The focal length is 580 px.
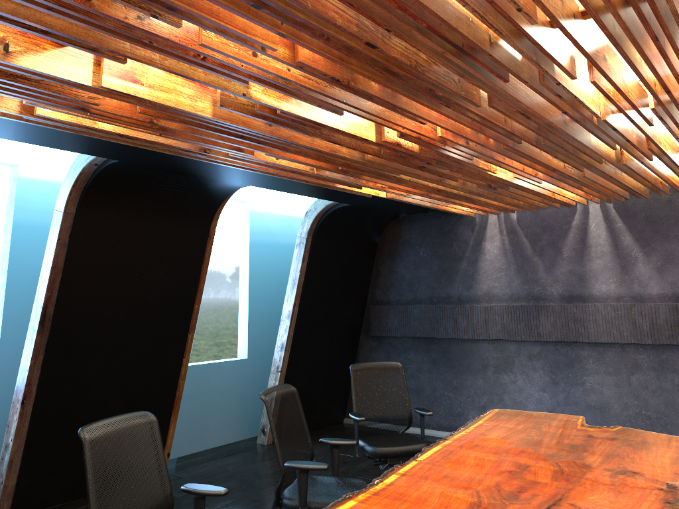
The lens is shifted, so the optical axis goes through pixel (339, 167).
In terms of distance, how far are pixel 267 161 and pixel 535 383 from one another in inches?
191

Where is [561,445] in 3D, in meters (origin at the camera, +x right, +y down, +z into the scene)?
(1.57, 1.96, 4.09)

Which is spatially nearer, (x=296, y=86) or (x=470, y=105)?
(x=296, y=86)

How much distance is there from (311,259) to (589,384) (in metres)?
3.71

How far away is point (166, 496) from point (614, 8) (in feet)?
11.1

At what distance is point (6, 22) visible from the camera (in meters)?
2.24

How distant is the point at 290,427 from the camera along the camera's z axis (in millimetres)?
4187

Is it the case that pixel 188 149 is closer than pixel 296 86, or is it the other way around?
pixel 296 86

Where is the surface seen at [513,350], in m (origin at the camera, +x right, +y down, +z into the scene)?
(2.23, 2.36, 7.46)

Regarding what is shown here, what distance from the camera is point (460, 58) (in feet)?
8.86

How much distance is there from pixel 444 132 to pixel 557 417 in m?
2.84

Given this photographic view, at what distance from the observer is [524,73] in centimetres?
295

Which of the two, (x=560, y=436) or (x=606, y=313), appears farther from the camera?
(x=606, y=313)

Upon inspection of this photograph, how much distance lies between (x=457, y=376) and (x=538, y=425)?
3237mm

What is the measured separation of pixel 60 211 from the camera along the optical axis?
5.24 metres

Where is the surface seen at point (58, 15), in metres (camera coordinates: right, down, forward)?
(-1.06, -0.57, 2.20)

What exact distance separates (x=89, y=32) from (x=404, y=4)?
1315 millimetres

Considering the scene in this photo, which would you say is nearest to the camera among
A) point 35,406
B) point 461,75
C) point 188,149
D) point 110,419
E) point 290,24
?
point 290,24

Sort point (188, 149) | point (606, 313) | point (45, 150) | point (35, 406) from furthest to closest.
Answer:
1. point (606, 313)
2. point (45, 150)
3. point (35, 406)
4. point (188, 149)

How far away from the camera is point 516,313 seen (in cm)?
750

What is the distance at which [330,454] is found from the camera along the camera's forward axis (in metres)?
4.37

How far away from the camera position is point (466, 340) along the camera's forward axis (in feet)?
25.8

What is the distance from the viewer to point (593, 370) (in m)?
6.85
